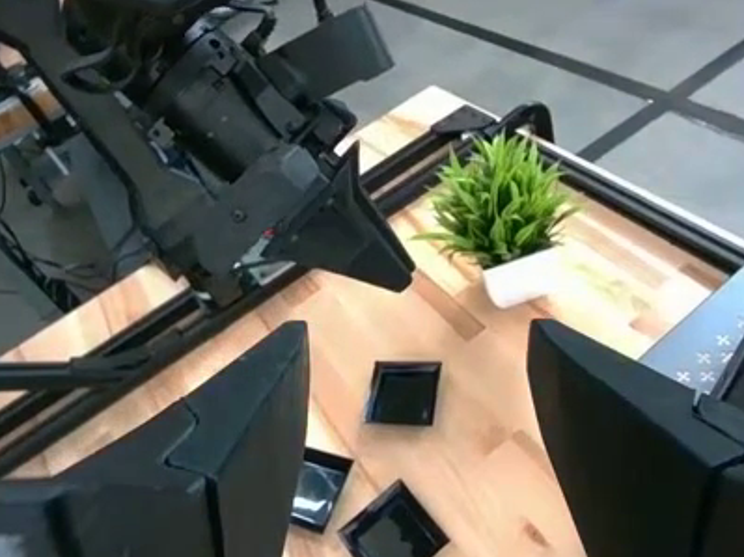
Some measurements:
Say the depth of the deep black square plate located at (327, 466).
I'd say 50.1 cm.
Say the depth of the small black plate located at (405, 382).
I'd say 54.1 cm.
Across, is the small black plate located at (405, 382) bigger than 10 cm? Yes or no?
no
Could you tell me how far apart the deep black square plate located at (327, 466) and the small black plate located at (405, 382) really are?
Roughly 9.8 cm.
